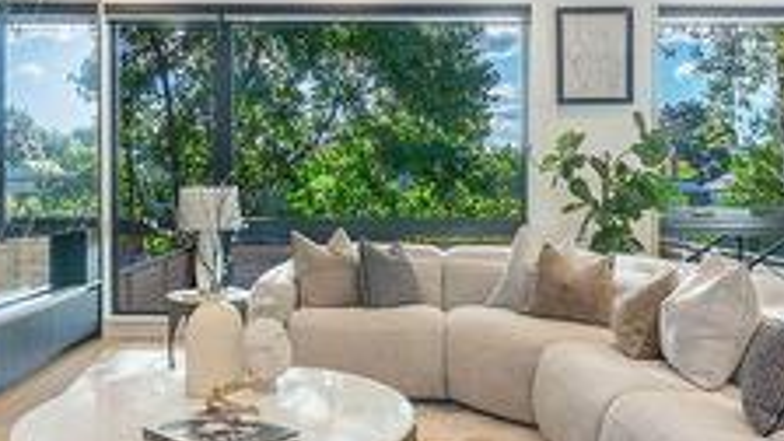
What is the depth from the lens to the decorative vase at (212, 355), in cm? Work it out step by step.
Edges: (209, 292), (212, 400)
True span across the view ≈ 33.9 cm
Apparent span = sqrt((212 - 209)^2 + (400 - 292)^2) = 108 px
Focal length ≈ 820 px
Depth = focal length * true span / apparent span = 820 * 33.9 / 108 = 257.4 cm
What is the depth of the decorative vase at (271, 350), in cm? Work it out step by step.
Edges: (266, 317), (266, 392)
True span across the view ≈ 24.0 cm
Apparent span = 392 - 317 = 75 px
Depth = focal length * true span / apparent span = 820 * 24.0 / 75 = 262.4 cm
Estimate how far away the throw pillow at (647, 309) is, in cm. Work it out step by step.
Edges: (668, 268), (645, 360)
True span across the view ≈ 36.8 cm
Apparent span = sqrt((668 - 645)^2 + (360 - 268)^2) = 95 px
Depth = focal length * true span / apparent span = 820 * 36.8 / 95 = 317.6 cm
